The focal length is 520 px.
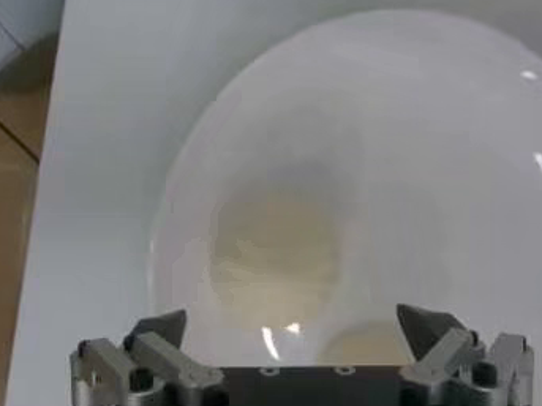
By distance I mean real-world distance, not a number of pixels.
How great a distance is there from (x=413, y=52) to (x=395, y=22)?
0.069ft

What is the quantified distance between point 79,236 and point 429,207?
22.0 cm

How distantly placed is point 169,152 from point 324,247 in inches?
4.45

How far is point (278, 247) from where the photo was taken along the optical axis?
12.83 inches

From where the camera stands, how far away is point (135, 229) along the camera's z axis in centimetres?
31.7

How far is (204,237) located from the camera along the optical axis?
0.313 m

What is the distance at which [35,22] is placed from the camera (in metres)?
0.795

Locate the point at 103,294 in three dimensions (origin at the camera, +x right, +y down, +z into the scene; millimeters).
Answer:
(-102, 56, 317)

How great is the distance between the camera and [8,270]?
105.7 centimetres

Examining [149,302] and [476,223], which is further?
[476,223]

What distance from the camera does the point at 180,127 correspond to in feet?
1.038

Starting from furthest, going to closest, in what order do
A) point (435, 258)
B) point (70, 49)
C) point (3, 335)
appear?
point (3, 335) > point (435, 258) > point (70, 49)

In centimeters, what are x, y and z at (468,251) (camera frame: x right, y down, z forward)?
(13.1, 3.2, 34.5)

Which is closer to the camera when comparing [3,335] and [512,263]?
[512,263]

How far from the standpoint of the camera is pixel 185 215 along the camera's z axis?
30.6cm

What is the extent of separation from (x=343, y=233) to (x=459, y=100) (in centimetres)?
11.1

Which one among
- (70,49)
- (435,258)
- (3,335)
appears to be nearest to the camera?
(70,49)

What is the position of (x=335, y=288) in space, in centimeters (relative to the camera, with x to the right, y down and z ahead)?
(4.1, 5.5, 33.5)

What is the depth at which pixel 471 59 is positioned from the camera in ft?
1.046

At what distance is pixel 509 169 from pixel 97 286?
27.4cm

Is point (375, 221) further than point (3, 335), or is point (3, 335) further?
point (3, 335)

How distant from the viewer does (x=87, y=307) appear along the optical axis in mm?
316

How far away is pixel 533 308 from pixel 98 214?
0.960 feet
